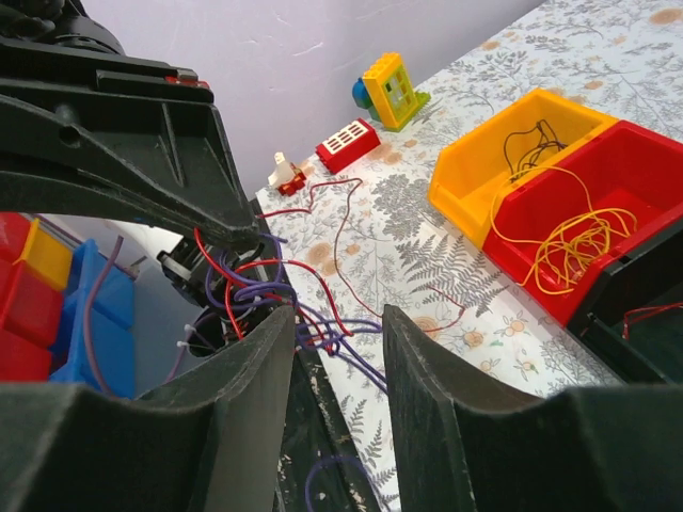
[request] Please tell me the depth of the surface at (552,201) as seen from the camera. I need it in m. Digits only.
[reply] 0.425
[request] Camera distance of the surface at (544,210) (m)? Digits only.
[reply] 0.430
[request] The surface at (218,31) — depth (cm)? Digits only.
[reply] 67.5
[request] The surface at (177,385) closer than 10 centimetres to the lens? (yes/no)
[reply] Yes
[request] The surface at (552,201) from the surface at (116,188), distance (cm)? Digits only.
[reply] 40.0
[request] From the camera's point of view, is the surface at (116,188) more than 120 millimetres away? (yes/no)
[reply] Yes
